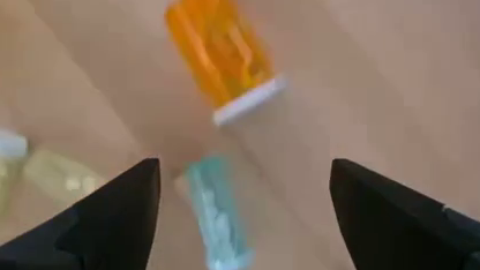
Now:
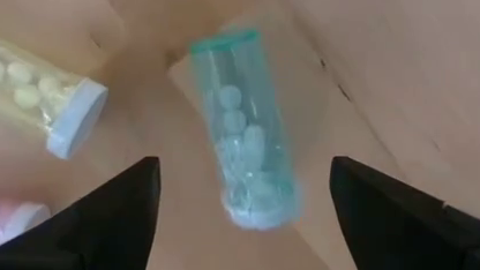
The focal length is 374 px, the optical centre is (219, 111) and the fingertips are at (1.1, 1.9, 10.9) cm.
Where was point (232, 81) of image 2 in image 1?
[209, 187]
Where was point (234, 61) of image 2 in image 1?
[210, 175]
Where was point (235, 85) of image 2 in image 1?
[211, 190]
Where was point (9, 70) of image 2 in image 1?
[83, 182]
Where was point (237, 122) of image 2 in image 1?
[212, 212]
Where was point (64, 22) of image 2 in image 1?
[113, 155]
